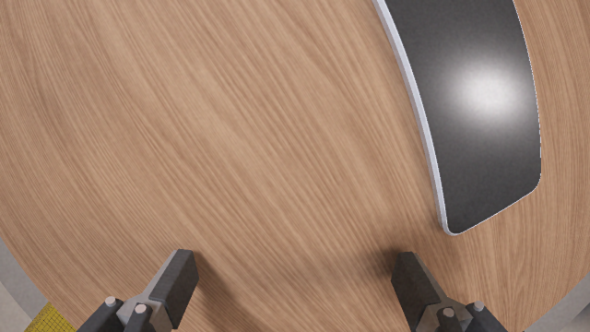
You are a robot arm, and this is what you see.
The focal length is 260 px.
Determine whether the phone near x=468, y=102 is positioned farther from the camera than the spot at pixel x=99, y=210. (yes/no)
No.

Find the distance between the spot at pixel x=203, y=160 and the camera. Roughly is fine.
11 cm.

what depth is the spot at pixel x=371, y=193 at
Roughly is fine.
11 cm.

